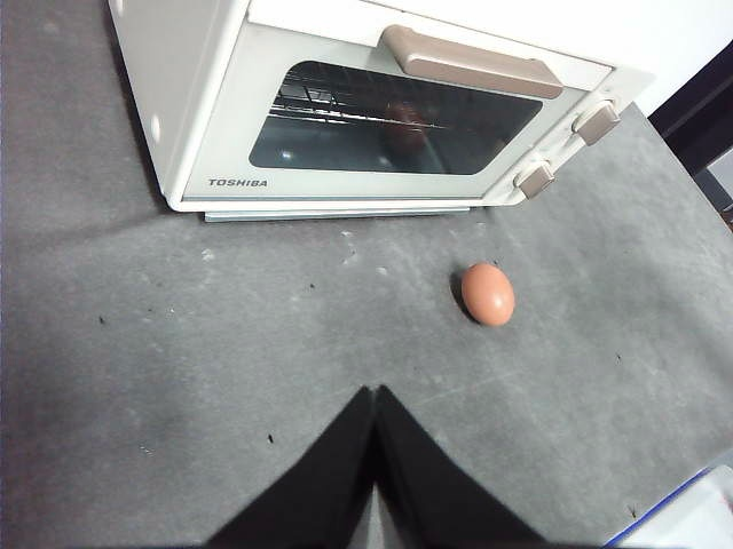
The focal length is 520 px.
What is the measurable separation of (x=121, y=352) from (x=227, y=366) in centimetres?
6.2

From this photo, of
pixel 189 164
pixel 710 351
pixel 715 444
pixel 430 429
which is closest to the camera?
pixel 189 164

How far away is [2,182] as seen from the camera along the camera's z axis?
0.33 metres

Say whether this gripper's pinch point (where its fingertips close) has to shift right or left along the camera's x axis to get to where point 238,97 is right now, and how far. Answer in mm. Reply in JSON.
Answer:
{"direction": "left", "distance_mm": 75}

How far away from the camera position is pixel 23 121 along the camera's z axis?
0.36 meters

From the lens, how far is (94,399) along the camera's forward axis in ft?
0.95

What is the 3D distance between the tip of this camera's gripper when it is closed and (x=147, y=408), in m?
0.23

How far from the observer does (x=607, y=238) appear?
0.68 meters

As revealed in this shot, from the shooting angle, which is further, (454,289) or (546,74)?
(454,289)

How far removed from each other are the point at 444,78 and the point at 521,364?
28.3 cm

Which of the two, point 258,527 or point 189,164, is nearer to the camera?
point 258,527

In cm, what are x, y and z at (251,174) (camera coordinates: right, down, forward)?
(-8.3, -6.8, 34.8)

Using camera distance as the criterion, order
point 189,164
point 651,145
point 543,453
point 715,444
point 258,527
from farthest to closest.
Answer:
point 651,145 > point 715,444 > point 543,453 > point 189,164 > point 258,527

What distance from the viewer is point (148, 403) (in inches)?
11.89

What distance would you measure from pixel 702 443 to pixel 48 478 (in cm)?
58.4

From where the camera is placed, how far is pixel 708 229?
34.38 inches

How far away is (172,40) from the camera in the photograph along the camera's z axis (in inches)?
11.82

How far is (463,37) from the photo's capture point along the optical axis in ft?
0.99

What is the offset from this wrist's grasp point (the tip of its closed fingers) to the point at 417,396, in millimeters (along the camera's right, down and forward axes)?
(31, 63, 275)

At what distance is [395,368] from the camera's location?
1.319ft

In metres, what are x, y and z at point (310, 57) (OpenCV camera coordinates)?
(-0.034, -0.115, 0.276)

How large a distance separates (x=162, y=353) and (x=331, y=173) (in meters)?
0.17

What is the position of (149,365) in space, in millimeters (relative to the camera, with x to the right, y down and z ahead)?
(-135, 54, 314)

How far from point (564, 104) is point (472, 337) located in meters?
0.21

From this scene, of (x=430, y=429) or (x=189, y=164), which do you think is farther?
(x=430, y=429)

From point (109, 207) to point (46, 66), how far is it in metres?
0.14

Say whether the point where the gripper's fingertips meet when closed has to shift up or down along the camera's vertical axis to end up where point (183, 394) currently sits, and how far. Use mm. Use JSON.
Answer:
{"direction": "down", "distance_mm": 42}
